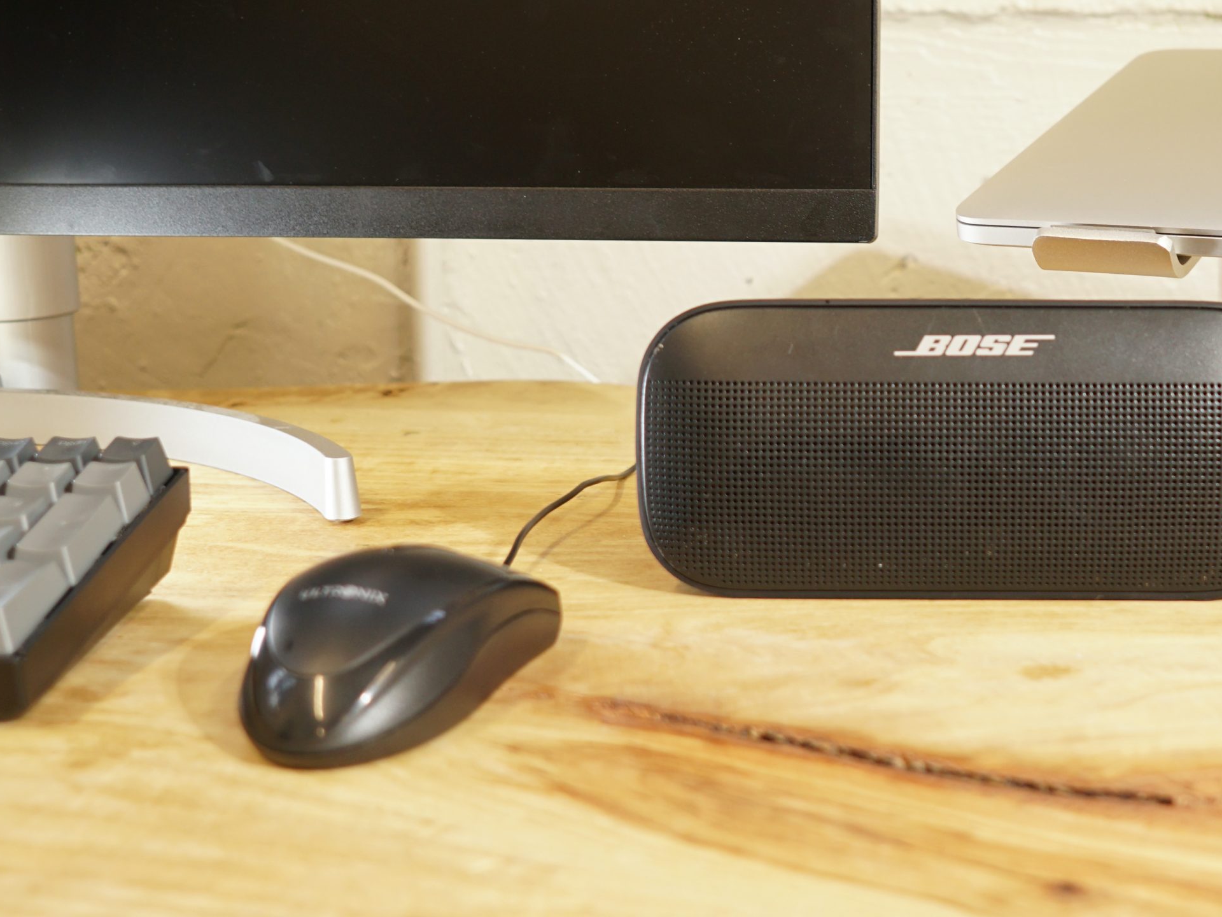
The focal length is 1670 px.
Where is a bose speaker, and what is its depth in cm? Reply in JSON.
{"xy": [975, 449], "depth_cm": 47.4}
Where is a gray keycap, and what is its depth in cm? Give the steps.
Location: (72, 534)
Endpoints: (17, 561), (118, 512)
Apparent size = sqrt((118 - 17)**2 + (561 - 512)**2) = 112 px
Physical size ~ 2.9 cm
Depth = focal length * physical size / apparent size = 1670 * 2.9 / 112 = 43.2 cm
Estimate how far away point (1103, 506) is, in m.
0.474
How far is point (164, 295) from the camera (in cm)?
83.0
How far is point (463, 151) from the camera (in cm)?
54.8
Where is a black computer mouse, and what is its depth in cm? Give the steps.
Location: (388, 653)
Endpoints: (242, 709), (554, 591)
Apparent size = sqrt((554 - 242)**2 + (709 - 591)**2) = 334 px
Physical size ~ 8.1 cm
Depth = focal length * physical size / apparent size = 1670 * 8.1 / 334 = 40.5 cm
